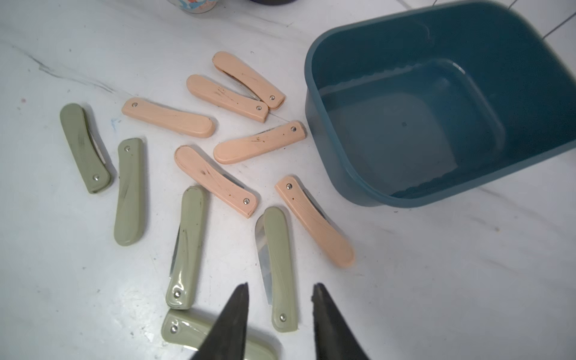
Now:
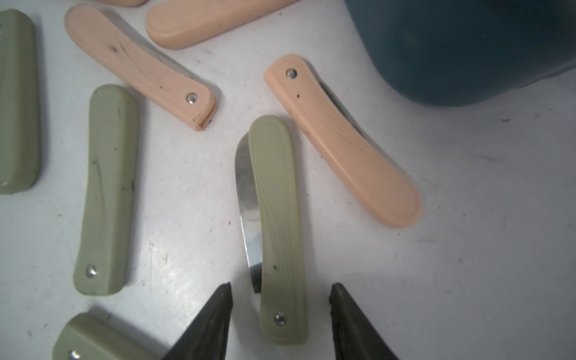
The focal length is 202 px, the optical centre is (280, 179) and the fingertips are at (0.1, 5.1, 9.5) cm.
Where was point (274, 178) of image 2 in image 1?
[279, 240]
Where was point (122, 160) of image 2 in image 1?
[200, 229]
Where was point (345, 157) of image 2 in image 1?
[316, 231]
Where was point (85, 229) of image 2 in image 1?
[175, 269]
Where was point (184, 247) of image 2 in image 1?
[230, 278]
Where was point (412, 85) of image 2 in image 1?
[348, 196]
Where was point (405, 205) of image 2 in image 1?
[347, 256]
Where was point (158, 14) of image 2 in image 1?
[222, 148]
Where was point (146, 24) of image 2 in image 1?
[214, 152]
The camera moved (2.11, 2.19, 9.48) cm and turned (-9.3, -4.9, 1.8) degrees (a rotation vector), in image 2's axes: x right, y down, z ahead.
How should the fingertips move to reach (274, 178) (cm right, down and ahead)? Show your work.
Match in image 1: (279, 240)
Lens distortion: small, but non-square pixels can throw off triangulation
Depth ≈ 9.6 cm
Right of the camera = (x − centre x) × depth ÷ focal length = (274 − 280) × 9.6 ÷ 202 = -0.3 cm
Down from the camera = (y − centre y) × depth ÷ focal length = (178 − 179) × 9.6 ÷ 202 = 0.0 cm
Offset = (right, down, depth) − fingertips = (-0.3, 0.0, 9.6) − (0.1, 5.1, 9.5) = (-0.4, -5.1, 0.1) cm
Would the fingertips close on that exact spot? no
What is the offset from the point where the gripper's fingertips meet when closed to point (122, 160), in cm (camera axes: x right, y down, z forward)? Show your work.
Match in image 1: (200, 229)
Lens distortion: small
Corrected for the turn = (200, 229) rotated by (9.3, 4.9, -1.8) degrees = (222, 196)
Shift in x = 222 − 122 = 100 px
Pixels from centre = 222 − 280 = -58 px
Depth = (focal length × move right − pixels from centre × move ahead) ÷ shift = (202 × 2.11 − (-58) × 9.48) ÷ 100 = (426.22 − (-549.84)) ÷ 100 = 976.06 ÷ 100 = 9.8 cm
Right of the camera = (x − centre x) × depth ÷ focal length = (122 − 280) × 9.8 ÷ 202 = -7.7 cm
Down from the camera = (y − centre y) × depth ÷ focal length = (160 − 179) × 9.8 ÷ 202 = -0.9 cm
Offset = (right, down, depth) − fingertips = (-7.7, -0.9, 9.8) − (0.1, 5.1, 9.5) = (-7.8, -6.0, 0.3) cm
Would the fingertips close on that exact spot? no
